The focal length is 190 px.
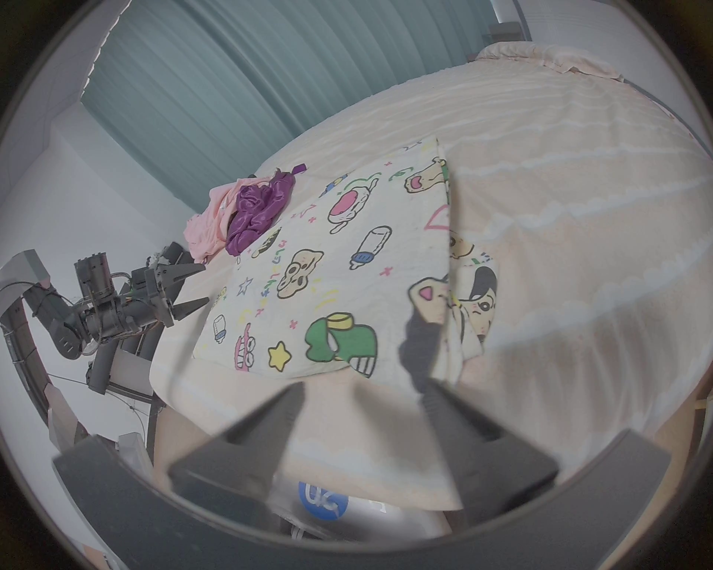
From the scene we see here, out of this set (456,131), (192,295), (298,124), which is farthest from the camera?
(298,124)

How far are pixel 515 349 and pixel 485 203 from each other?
116 millimetres

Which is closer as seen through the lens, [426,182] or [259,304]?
[426,182]

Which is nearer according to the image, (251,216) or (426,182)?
(426,182)

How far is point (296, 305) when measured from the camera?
0.135 metres

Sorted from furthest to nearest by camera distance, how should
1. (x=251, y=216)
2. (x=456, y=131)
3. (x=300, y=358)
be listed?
(x=251, y=216), (x=456, y=131), (x=300, y=358)

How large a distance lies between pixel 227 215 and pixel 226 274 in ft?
0.657

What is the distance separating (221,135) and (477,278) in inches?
79.88

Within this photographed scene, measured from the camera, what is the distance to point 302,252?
0.164 m

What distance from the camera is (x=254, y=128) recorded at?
1.153 m

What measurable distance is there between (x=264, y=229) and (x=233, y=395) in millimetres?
282

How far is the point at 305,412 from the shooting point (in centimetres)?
12.3

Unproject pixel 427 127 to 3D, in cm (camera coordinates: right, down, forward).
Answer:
(12.2, -27.1, 25.9)

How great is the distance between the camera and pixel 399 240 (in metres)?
0.116

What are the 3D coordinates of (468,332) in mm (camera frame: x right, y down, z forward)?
(65, 27, 100)

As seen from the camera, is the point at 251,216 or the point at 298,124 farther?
the point at 298,124

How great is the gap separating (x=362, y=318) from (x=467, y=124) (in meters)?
0.326

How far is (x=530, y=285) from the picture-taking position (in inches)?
3.61

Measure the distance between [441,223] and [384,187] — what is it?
2.65 inches

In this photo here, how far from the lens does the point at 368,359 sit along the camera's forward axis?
9.3 cm

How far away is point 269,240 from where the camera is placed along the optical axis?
19.5 cm

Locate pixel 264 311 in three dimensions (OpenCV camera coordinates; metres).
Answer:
(-0.079, 0.022, 0.155)

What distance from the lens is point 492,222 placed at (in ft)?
0.406
